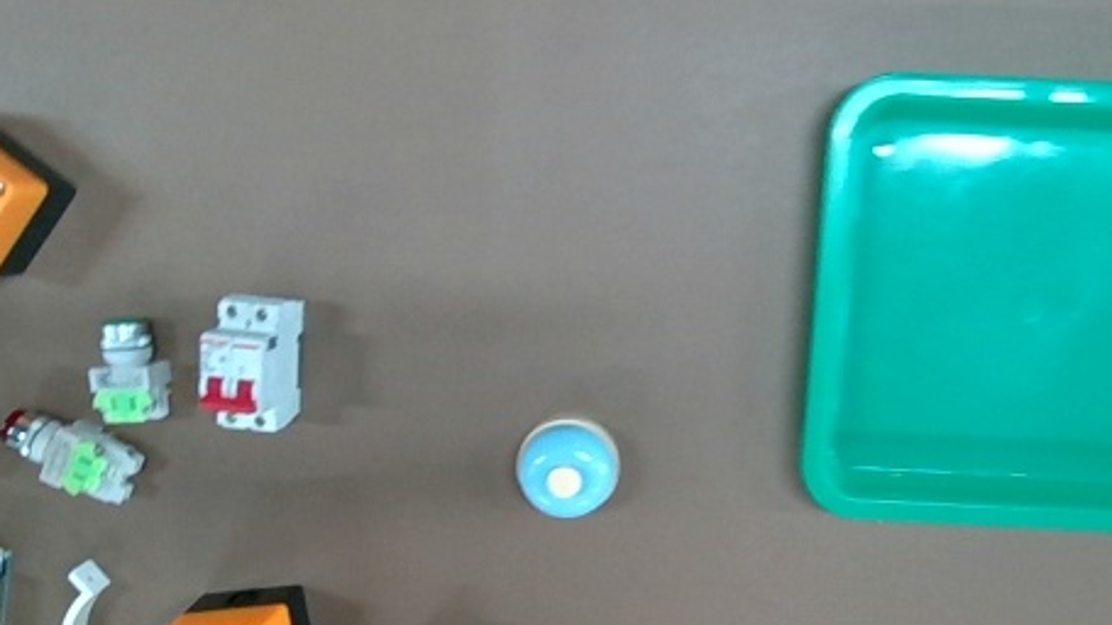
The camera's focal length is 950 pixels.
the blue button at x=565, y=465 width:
0.06 metres
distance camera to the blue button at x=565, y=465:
0.57 metres
